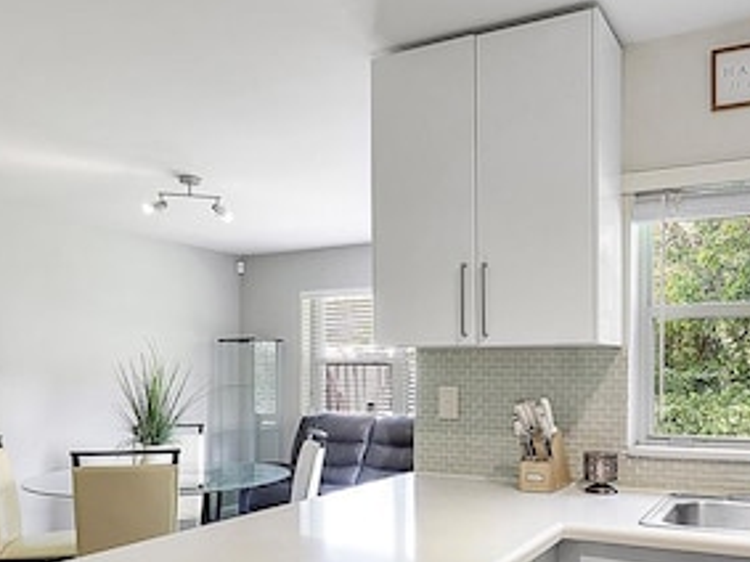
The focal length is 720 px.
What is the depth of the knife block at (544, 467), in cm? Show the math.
Edges: (556, 432), (556, 491)
Real span ≈ 18.9 cm
Span in pixels = 491 - 432 = 59 px
Distance from the camera = focal length * real span / span in pixels = 720 * 18.9 / 59 = 230.6 cm
